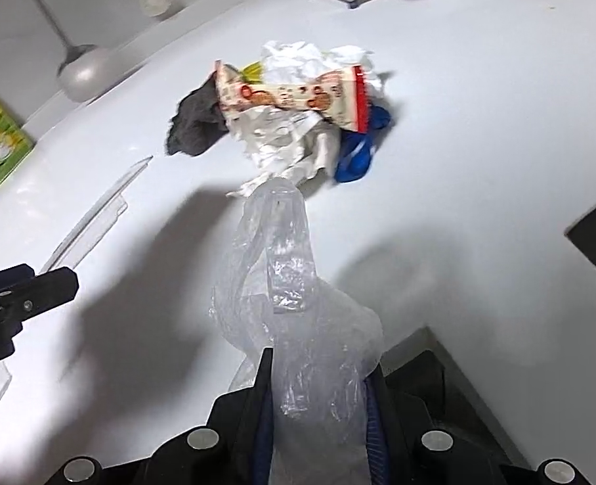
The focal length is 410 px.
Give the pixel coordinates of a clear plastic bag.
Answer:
[310, 349]

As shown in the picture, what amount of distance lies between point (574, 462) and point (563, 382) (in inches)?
1.54

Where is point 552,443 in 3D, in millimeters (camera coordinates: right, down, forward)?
(112, 87, 136)

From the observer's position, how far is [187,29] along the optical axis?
22.30 inches

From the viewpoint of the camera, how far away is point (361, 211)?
24.5cm

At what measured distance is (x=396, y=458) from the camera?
68 mm

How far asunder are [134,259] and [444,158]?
0.23 metres

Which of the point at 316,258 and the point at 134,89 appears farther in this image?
the point at 134,89

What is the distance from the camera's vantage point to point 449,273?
202 mm

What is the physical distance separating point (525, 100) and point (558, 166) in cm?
7.2

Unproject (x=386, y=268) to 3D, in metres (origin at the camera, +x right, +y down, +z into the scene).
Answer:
(0.049, 0.014, 0.216)

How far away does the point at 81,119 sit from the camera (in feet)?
1.72

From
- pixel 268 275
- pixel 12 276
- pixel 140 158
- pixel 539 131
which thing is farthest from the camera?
pixel 140 158

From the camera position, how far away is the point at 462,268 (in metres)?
0.20

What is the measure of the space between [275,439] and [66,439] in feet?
0.69

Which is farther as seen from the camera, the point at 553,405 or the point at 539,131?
the point at 539,131

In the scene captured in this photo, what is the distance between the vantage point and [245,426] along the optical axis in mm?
80

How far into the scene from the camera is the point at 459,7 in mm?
368
